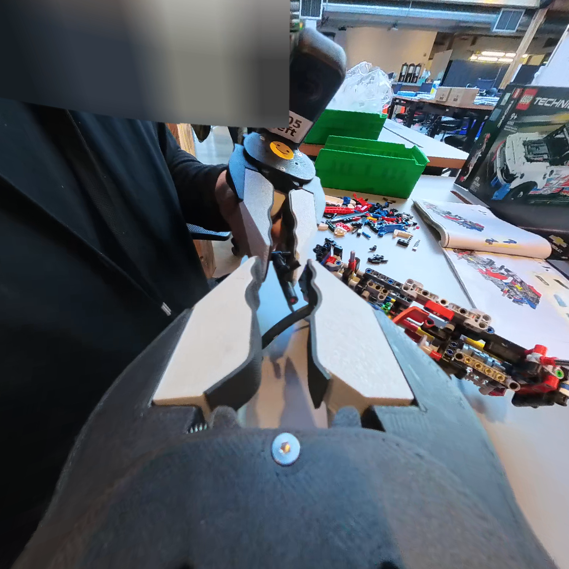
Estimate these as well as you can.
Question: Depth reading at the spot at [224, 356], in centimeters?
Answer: 7.5

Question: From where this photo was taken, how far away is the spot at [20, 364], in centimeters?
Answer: 13.8

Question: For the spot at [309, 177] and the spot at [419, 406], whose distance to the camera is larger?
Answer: spot at [309, 177]

